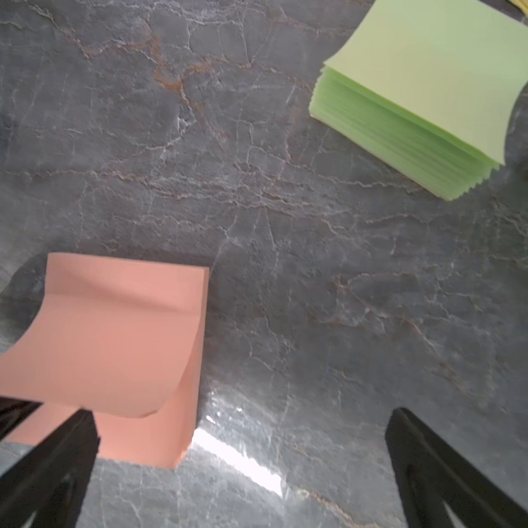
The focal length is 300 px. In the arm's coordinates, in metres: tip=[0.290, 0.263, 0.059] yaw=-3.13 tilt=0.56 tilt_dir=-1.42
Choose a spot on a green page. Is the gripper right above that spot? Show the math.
Green page: at (445, 57)
Where the gripper would land: (251, 377)
Offset right in the image ≈ 0.089 m
Offset up in the image ≈ 0.138 m
Image right, in the arm's axes = (cos(yaw), sin(yaw)) = (cos(-3.13), sin(-3.13)) = (-1.000, -0.012)
Image up, in the arm's axes = (-sin(yaw), cos(yaw)) = (0.012, -1.000)
Move = offset right · image right + offset up · image up = 0.089 · (-1.000, -0.012) + 0.138 · (0.012, -1.000) = (-0.087, -0.139) m
Goal = tip + move = (0.290, 0.263) + (-0.087, -0.139) = (0.203, 0.124) m
Distance to move = √((-0.087)² + (-0.139)²) = 0.164 m
Lined up (within 0.02 m)? 0.164 ≥ 0.02, so no
